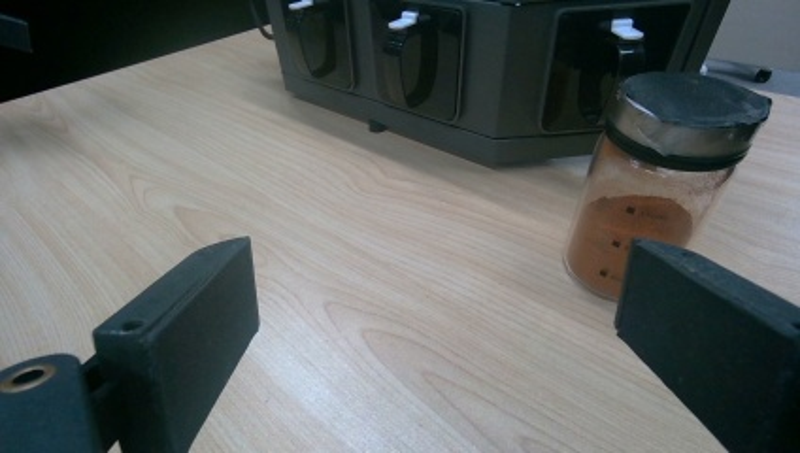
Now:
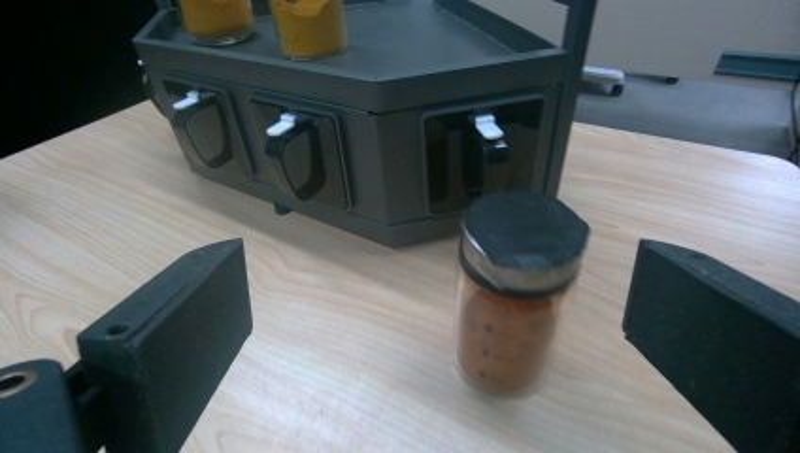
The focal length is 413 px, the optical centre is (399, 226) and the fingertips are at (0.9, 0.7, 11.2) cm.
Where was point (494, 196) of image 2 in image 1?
[650, 75]
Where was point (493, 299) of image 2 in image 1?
[641, 176]
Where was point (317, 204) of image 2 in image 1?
[421, 115]
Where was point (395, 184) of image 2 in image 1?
[511, 90]
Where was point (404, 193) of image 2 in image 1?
[518, 103]
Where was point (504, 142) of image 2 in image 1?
[642, 46]
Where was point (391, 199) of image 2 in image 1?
[503, 107]
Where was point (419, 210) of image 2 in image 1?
[531, 125]
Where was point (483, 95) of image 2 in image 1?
out of view
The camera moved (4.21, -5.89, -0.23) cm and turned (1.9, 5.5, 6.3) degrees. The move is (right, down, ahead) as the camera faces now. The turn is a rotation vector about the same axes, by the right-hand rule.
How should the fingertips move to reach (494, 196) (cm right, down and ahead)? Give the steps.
Match in image 1: (650, 75)
Lens distortion: small
Without the rotation = (650, 75) rotated by (-1.9, -5.5, -6.3) degrees = (580, 74)
Shift in y = 74 - 196 = -122 px
Pixels from centre = 74 - 226 = -152 px
Depth = (focal length * move down - pixels from centre * move ahead) / shift = (413 * (-5.89) - (-152) * (-0.23)) / (-122) = (-2432.57 - 34.96) / (-122) = -2467.53 / (-122) = 20.2 cm
Right of the camera = (x - centre x) * depth / focal length = (494 - 399) * 20.2 / 413 = 4.6 cm
Down from the camera = (y - centre y) * depth / focal length = (196 - 226) * 20.2 / 413 = -1.5 cm
From the fingertips = (right, down, depth) - fingertips = (4.6, -1.5, 20.2) - (0.9, 0.7, 11.2) = (3.7, -2.2, 9.0) cm
Is that point where the fingertips would close? no
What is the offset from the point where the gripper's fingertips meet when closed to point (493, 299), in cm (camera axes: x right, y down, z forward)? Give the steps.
Match in image 1: (641, 176)
Lens distortion: small
Without the rotation = (641, 176) rotated by (-1.9, -5.5, -6.3) degrees = (584, 169)
Shift in y = 169 - 299 = -130 px
Pixels from centre = 169 - 226 = -57 px
Depth = (focal length * move down - pixels from centre * move ahead) / shift = (413 * (-5.89) - (-57) * (-0.23)) / (-130) = (-2432.57 - 13.11) / (-130) = -2445.68 / (-130) = 18.8 cm
Right of the camera = (x - centre x) * depth / focal length = (493 - 399) * 18.8 / 413 = 4.3 cm
Down from the camera = (y - centre y) * depth / focal length = (299 - 226) * 18.8 / 413 = 3.3 cm
From the fingertips = (right, down, depth) - fingertips = (4.3, 3.3, 18.8) - (0.9, 0.7, 11.2) = (3.4, 2.6, 7.6) cm
Is that point where the fingertips would close? no
